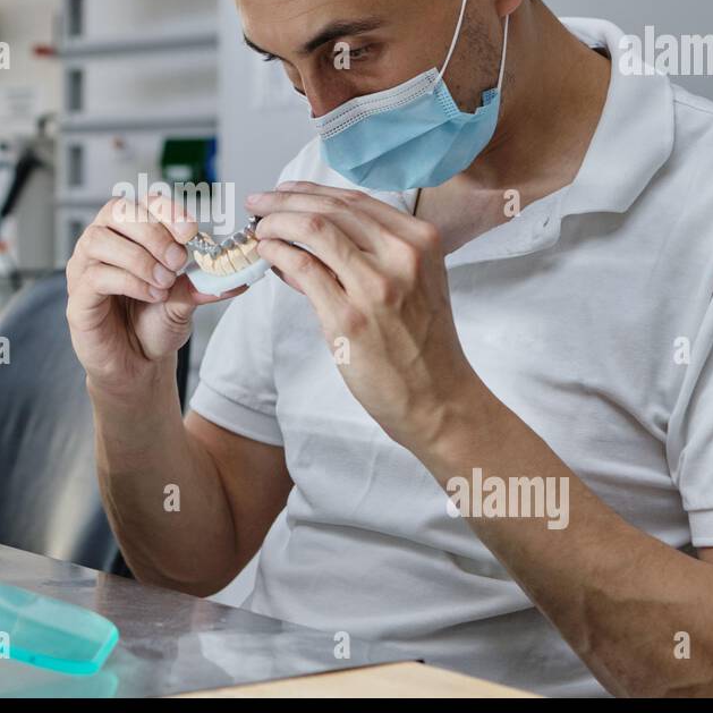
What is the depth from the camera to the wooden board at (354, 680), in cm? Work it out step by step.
Edges: (176, 696), (535, 696)
Physical span across the line of sight: about 22.3 cm
Span in pixels = 535 - 176 = 359 px
Focal length: about 1440 px
Depth = focal length * physical span / span in pixels = 1440 * 22.3 / 359 = 89.4 cm
